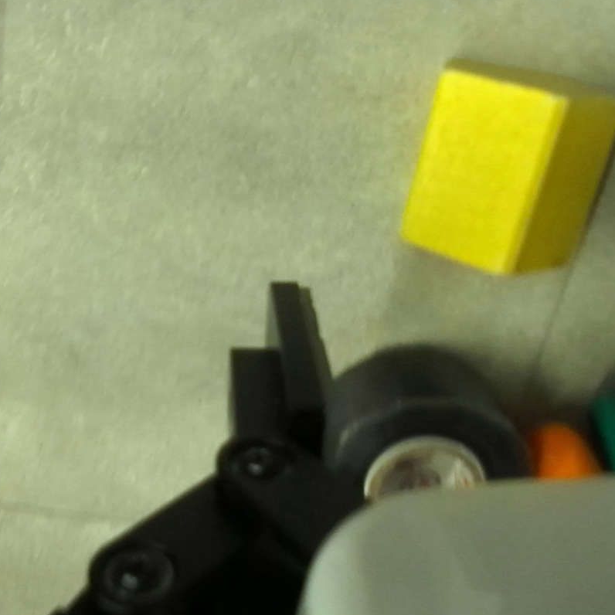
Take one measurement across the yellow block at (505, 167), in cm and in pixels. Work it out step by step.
True size ≈ 4.1 cm
Edge pixels: (425, 141), (594, 197)
Size in pixels = √((594 − 425)² + (197 − 141)²) = 178 px
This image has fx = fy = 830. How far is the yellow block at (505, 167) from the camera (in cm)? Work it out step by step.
Distance from the camera = focal length × true size ÷ size in pixels = 830 × 4.1 ÷ 178 = 19.1 cm
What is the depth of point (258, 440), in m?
0.111
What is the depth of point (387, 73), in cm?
20.7
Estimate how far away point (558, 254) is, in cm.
19.2
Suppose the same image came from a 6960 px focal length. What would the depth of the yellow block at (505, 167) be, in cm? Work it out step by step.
Distance from the camera = focal length × true size ÷ size in pixels = 6960 × 4.1 ÷ 178 = 160.3 cm
